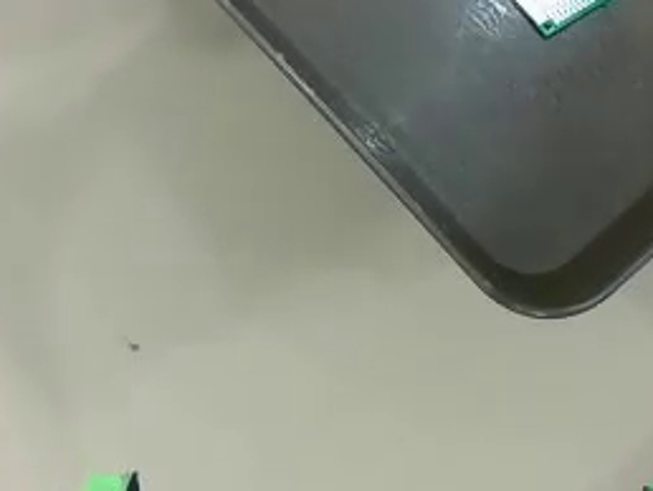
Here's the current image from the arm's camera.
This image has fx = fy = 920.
What's the distance from my viewpoint to the surface at (221, 469)? No need to be exact. Use a full sentence.
The camera sees the surface at (221, 469) at a depth of 544 mm.
Looking at this photo, what's the depth of the surface at (484, 441)? No need to be exact. Use a full sentence.
In this image, the depth of the surface at (484, 441) is roughly 537 mm.
Next: the surface at (593, 208) or the surface at (618, 322), which is closer to the camera? Use a full sentence.
Out of the surface at (593, 208) and the surface at (618, 322), closest to the camera is the surface at (593, 208).
distance from the surface at (593, 208) to the surface at (484, 441)? No need to be exact. Use a full sentence.
The direct distance between the surface at (593, 208) and the surface at (484, 441) works out to 226 mm.
Estimate the camera's range to the surface at (403, 274). No need to be exact. Use a full sentence.
The depth of the surface at (403, 274) is 572 mm.
need distance the surface at (254, 360) to the surface at (618, 322)
No need to be exact. Use a full sentence.
In the real scene, the surface at (254, 360) and the surface at (618, 322) are separated by 229 mm, point to point.
